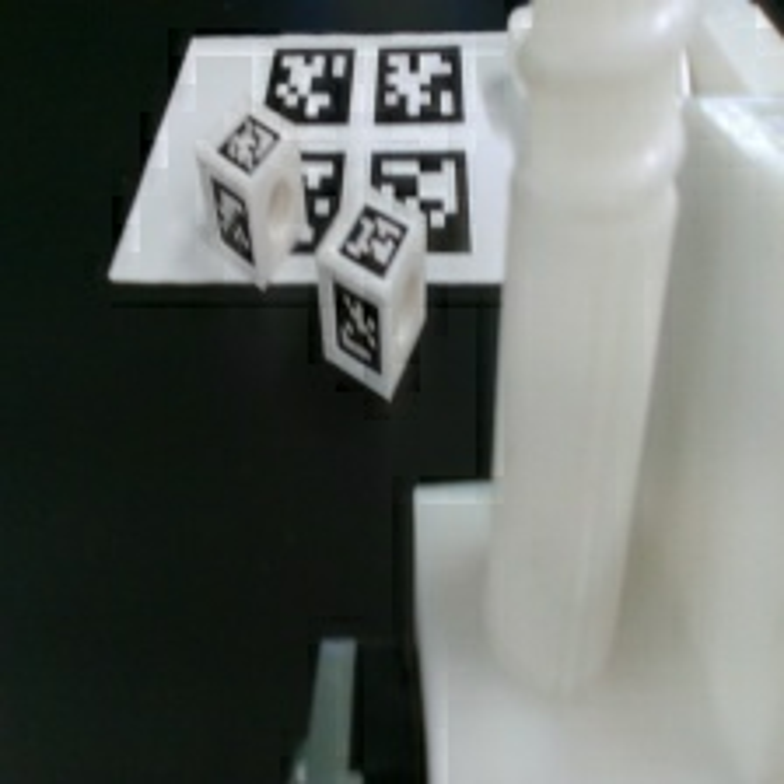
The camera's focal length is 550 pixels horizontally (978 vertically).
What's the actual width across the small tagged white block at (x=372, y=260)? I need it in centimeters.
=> 4.1cm.
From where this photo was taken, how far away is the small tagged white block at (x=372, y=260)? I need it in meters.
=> 0.200m.
